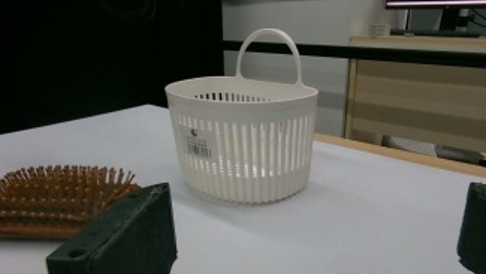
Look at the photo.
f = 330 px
> Hey, how wide's the basket located at (x=243, y=120)? Round it.
Just about 0.14 metres.
> How much distance lies between the basket located at (x=243, y=120) and the brown wooden hairbrush located at (x=38, y=204), point to point? Round it.
I'd say 0.17 metres.
> Could you estimate how far the brown wooden hairbrush located at (x=38, y=204) is from the camera? Round it.
That's 0.25 metres.
> Find the distance between the basket located at (x=243, y=120) and the camera. Round it.
I'd say 0.27 metres.
